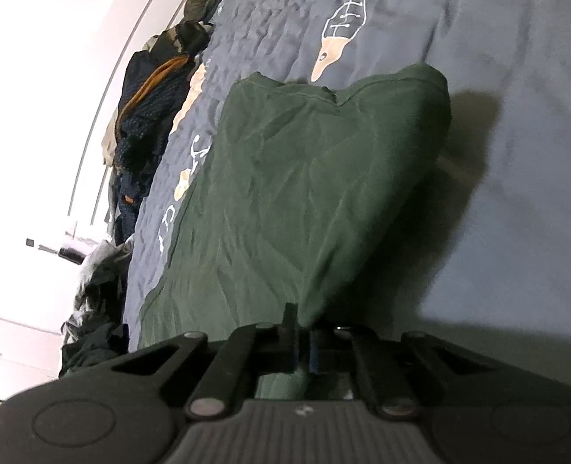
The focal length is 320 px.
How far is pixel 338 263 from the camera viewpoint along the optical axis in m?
0.12

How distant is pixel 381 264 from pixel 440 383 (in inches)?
3.40

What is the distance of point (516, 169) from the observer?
0.10 meters

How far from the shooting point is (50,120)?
137.0 centimetres

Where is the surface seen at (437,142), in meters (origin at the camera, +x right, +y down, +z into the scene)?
(0.054, -0.033, 0.106)

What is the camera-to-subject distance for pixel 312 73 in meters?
0.26

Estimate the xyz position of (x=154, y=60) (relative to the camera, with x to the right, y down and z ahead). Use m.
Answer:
(-0.420, -0.536, 0.866)

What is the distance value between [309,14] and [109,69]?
60.41 inches

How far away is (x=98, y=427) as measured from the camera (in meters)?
0.04

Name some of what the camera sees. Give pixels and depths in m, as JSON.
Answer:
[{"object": "bedcover", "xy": [548, 116], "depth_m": 0.091}]

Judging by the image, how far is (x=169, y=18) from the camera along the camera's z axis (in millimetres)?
1312

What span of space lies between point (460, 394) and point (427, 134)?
0.282 feet

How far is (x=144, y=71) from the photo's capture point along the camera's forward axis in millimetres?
859

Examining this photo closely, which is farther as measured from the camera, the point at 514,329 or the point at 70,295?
the point at 70,295

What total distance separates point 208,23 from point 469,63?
1083 millimetres

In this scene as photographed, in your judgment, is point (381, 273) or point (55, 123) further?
point (55, 123)

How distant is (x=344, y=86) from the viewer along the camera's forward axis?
0.706 ft

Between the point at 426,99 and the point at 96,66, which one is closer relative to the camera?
the point at 426,99
